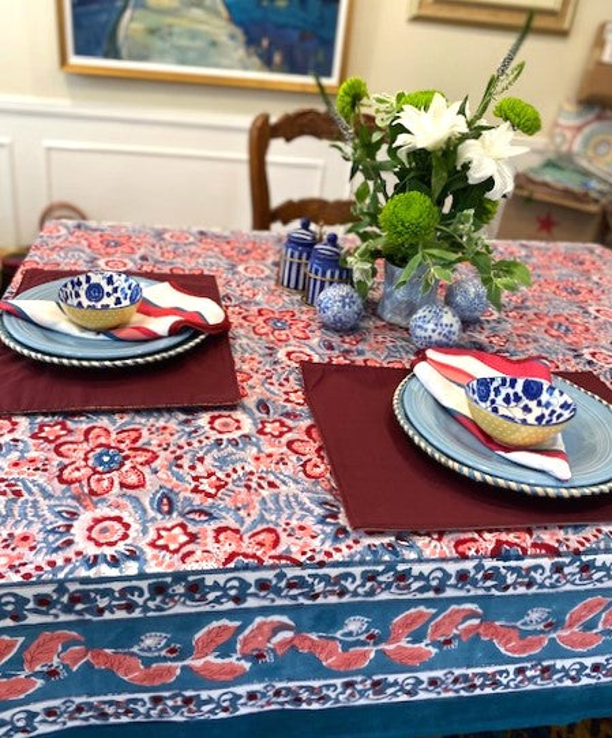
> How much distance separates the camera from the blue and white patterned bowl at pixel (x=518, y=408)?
4.3 ft
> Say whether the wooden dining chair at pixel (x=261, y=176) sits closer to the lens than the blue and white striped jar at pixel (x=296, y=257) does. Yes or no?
no
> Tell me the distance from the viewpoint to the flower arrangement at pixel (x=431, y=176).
5.0 ft
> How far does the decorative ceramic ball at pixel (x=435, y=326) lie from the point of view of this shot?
5.0 ft
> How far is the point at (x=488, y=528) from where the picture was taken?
4.0 ft
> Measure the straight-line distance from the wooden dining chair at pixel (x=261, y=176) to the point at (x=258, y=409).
2.8 ft
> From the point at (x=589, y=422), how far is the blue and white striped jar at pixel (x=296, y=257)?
1.9 ft
